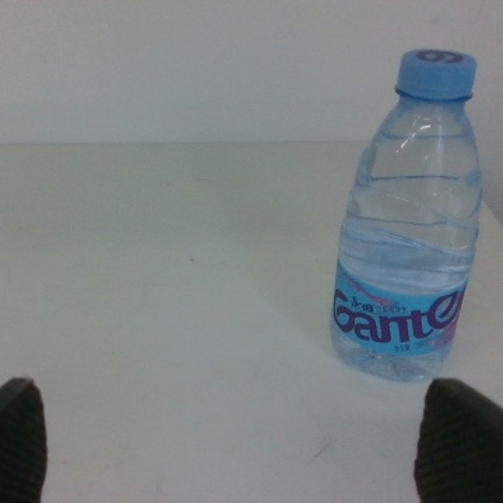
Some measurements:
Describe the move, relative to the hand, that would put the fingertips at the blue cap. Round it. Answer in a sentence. Go 0.09 m to the right, 0.05 m up and 0.17 m forward.
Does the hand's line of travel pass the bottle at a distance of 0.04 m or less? No
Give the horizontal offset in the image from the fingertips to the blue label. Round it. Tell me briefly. Roughly 0.09 m to the right for the blue label.
